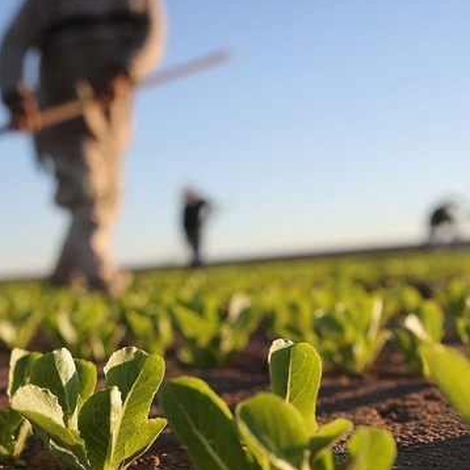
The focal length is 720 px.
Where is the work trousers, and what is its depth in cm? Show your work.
Pixel: (88, 210)
Endpoints: (87, 284), (89, 139)
Span in the image = sqrt((89 - 87)**2 + (284 - 139)**2) = 145 px
Real span ~ 70.4 cm
Depth = focal length * real span / span in the image = 720 * 70.4 / 145 = 349.6 cm
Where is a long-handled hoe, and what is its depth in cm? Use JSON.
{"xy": [46, 116], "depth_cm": 316.3}
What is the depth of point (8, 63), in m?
3.302
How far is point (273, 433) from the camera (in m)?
0.947
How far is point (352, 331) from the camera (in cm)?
152.9
